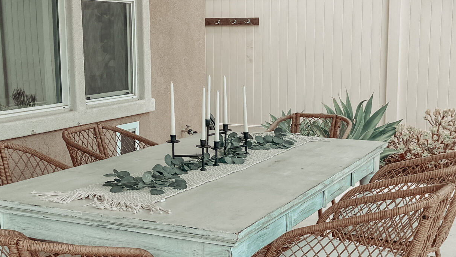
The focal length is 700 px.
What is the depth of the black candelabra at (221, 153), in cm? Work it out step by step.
Edges: (170, 160), (247, 150)
Actual size ≈ 36.2 cm
Apparent size = √((247 - 170)² + (160 - 150)²) = 78 px
Distance = focal length · actual size / apparent size = 700 · 36.2 / 78 = 324.9 cm
